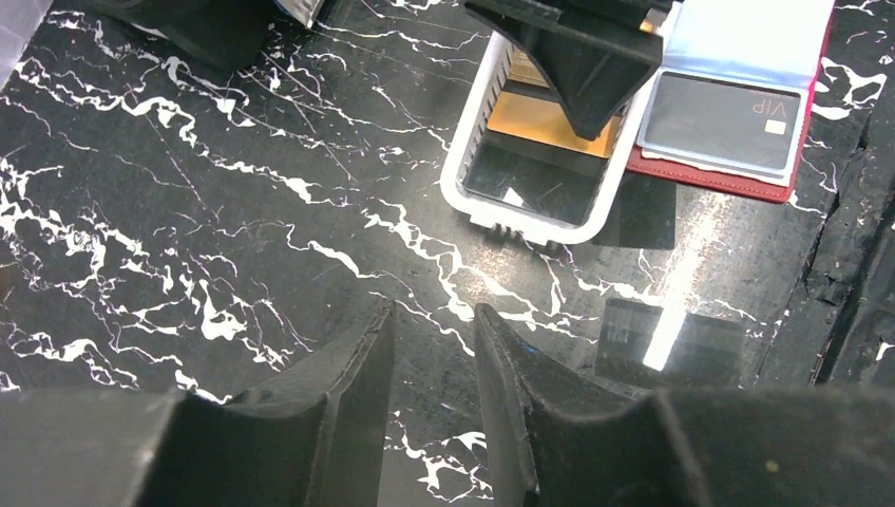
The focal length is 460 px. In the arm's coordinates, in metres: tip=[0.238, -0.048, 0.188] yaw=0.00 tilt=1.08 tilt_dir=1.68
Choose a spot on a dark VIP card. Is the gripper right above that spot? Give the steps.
Dark VIP card: pixel (725, 121)
Going straight down, the gripper lands at: (485, 331)
Error right in the picture ~ 0.161 m
Error up in the picture ~ 0.134 m
Picture right, in the arm's axes = (cos(yaw), sin(yaw)) = (cos(0.00), sin(0.00)) = (1.000, 0.000)
Picture up, in the arm's axes = (-sin(yaw), cos(yaw)) = (0.000, 1.000)
Move = error right * picture right + error up * picture up = 0.161 * (1.000, 0.000) + 0.134 * (0.000, 1.000) = (0.161, 0.134) m
Goal = tip + move = (0.238, -0.048) + (0.161, 0.134) = (0.399, 0.086) m
Distance to move = sqrt(0.161**2 + 0.134**2) = 0.209 m
Lined up (within 0.02 m)? 0.209 >= 0.02, so no
